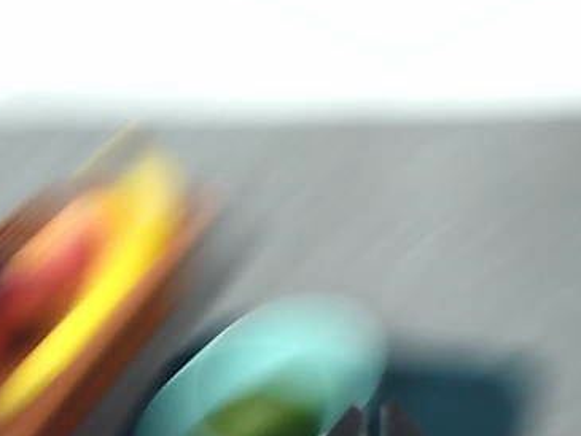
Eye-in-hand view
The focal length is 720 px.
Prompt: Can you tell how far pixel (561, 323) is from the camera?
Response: 48 cm from the camera.

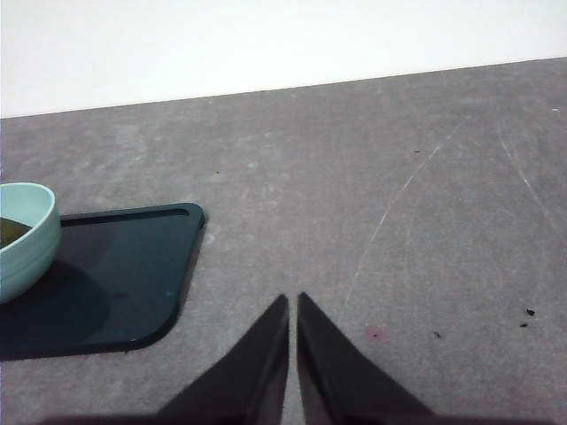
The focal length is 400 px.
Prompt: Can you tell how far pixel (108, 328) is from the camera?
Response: 27 cm from the camera.

